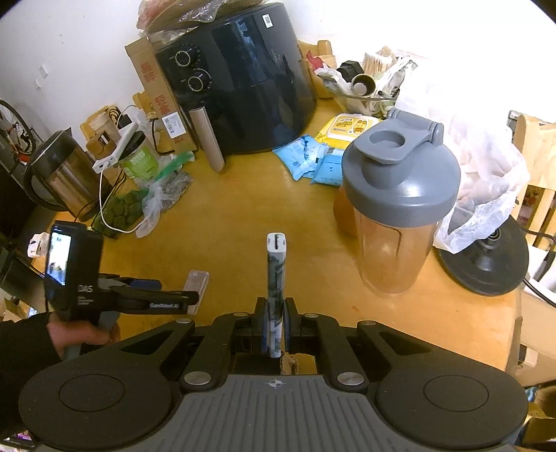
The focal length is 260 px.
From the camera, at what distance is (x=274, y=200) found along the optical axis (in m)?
0.425

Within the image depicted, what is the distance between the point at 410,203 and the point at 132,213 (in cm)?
53.6

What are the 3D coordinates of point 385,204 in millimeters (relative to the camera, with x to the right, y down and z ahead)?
(69, -23, 151)

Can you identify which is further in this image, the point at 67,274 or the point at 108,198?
the point at 108,198

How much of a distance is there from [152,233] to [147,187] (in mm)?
130

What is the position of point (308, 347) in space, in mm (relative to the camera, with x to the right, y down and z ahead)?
(12, 39, 90)

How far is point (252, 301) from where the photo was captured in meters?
0.331

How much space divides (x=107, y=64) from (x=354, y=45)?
1.061 metres

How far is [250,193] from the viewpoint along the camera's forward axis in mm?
452

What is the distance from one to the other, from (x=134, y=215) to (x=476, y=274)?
24.29 inches

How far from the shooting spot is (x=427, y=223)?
0.497 feet

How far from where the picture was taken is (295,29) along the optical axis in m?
0.532

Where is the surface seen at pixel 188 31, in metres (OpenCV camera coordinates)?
(-0.156, -0.379, 0.337)

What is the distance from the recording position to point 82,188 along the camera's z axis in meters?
0.579

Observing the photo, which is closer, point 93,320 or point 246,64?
point 93,320

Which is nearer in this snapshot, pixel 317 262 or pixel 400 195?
pixel 400 195

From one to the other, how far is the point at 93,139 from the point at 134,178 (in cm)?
15.2

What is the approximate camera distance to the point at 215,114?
44.1 cm

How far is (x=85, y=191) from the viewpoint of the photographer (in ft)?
1.934

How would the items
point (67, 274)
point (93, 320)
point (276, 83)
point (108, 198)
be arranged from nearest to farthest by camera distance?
1. point (67, 274)
2. point (93, 320)
3. point (276, 83)
4. point (108, 198)

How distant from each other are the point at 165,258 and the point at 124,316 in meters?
0.126

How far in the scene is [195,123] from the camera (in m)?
0.408

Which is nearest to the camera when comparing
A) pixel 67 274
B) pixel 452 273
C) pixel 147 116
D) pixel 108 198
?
pixel 67 274
